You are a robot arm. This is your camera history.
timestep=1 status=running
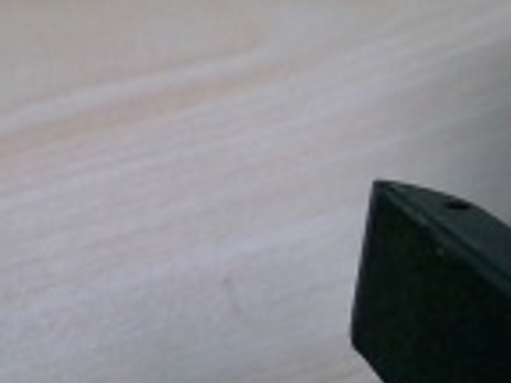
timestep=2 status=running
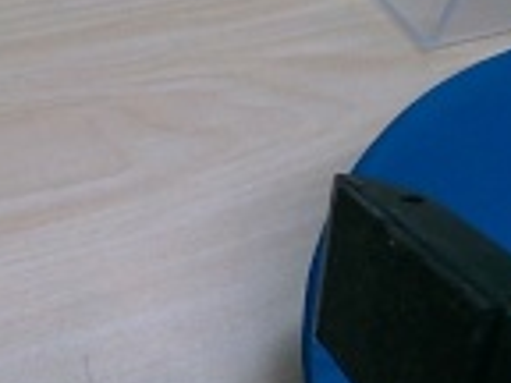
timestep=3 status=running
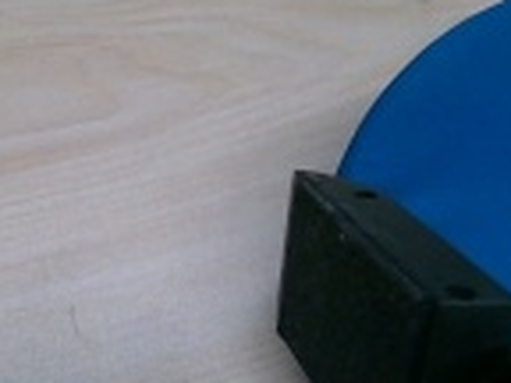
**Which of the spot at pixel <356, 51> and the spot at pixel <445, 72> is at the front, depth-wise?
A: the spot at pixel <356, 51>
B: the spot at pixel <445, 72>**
B

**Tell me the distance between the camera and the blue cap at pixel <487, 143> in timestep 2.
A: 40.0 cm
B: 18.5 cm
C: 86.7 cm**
B

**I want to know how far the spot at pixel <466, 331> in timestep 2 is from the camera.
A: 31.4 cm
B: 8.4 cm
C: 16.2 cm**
B

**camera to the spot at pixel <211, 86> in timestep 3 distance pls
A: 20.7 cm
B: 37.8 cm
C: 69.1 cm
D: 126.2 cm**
A

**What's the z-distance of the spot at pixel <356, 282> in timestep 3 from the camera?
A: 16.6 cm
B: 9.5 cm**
B

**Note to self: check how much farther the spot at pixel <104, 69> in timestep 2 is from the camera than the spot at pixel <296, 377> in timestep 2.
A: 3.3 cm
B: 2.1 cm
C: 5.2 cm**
C

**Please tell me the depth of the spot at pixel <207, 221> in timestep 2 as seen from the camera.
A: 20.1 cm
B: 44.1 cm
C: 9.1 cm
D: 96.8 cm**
A

